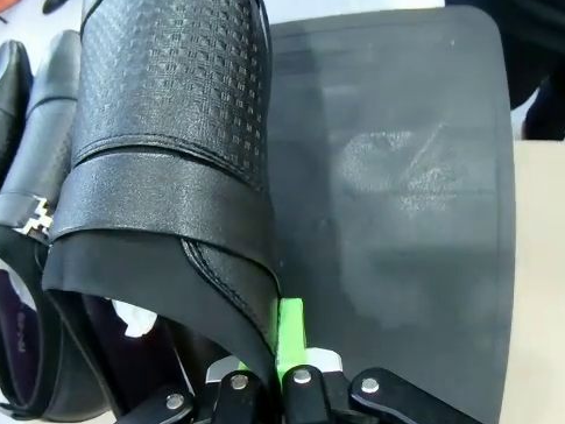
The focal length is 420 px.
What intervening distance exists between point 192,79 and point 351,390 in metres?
0.094

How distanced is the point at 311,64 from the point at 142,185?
16.5 centimetres

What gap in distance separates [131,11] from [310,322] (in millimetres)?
185

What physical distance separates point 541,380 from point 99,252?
0.293m

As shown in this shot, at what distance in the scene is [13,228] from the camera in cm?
20.0

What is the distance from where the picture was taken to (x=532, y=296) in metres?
0.262

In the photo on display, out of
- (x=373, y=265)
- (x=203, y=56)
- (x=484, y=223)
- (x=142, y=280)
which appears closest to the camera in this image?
(x=142, y=280)

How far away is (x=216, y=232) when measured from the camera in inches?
4.08

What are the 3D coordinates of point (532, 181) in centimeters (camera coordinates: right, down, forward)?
(19.0, -2.3, 28.2)

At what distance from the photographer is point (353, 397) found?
0.095 meters

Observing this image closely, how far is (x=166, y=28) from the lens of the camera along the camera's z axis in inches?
4.59

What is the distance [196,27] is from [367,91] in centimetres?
13.0

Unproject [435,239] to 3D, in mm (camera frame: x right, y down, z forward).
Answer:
(81, 14, 214)

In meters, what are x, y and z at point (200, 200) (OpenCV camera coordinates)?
(-0.020, -0.003, 0.104)

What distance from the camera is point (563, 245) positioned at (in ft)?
0.861

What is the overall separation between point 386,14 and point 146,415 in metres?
0.228

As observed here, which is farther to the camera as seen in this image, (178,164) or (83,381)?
(83,381)

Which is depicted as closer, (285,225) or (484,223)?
(484,223)

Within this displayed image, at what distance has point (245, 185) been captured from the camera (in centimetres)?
11.6

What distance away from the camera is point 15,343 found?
0.237 meters

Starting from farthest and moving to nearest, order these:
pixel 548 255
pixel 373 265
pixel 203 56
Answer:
pixel 548 255 → pixel 373 265 → pixel 203 56

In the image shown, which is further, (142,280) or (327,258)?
(327,258)

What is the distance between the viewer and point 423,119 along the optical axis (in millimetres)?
215
